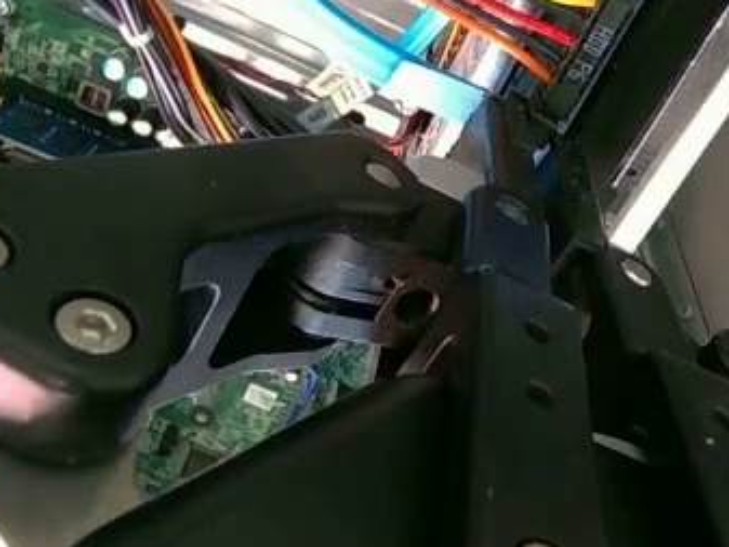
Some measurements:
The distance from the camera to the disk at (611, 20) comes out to 0.14 metres.
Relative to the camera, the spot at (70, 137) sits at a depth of 0.31 metres.
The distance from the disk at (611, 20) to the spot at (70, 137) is 0.22 metres.
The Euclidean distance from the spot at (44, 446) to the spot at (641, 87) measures 0.12 metres.
